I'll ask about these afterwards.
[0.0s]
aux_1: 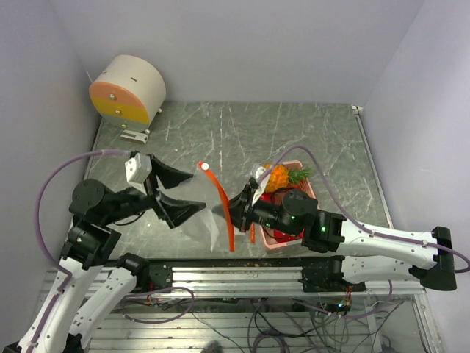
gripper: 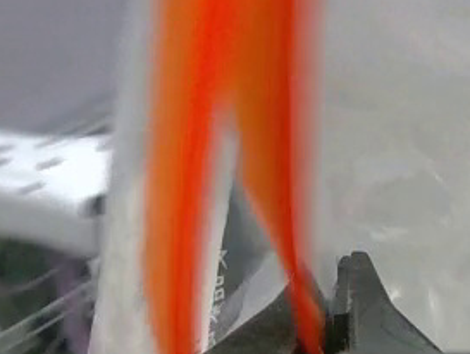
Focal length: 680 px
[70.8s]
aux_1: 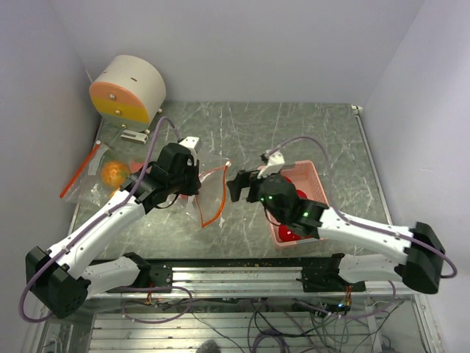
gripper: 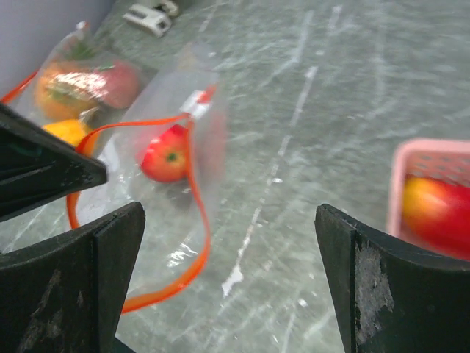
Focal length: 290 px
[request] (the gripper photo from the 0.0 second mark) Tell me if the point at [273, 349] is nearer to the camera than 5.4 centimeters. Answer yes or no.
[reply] No
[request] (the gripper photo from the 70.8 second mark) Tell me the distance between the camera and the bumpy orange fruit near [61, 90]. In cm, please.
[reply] I'd say 44.0 centimeters.
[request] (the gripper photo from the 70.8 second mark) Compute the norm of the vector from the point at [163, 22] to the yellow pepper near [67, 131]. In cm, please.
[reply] approx 26.3 centimeters
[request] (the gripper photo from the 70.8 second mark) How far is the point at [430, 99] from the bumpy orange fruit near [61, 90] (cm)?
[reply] Close to 51.1 centimeters.
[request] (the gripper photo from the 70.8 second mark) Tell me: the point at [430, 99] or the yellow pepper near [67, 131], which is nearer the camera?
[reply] It looks like the point at [430, 99] is nearer.
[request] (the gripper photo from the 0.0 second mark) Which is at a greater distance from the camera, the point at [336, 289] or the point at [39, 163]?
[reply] The point at [39, 163], it's more distant.
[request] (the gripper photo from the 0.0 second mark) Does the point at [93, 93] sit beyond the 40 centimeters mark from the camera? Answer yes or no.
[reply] Yes
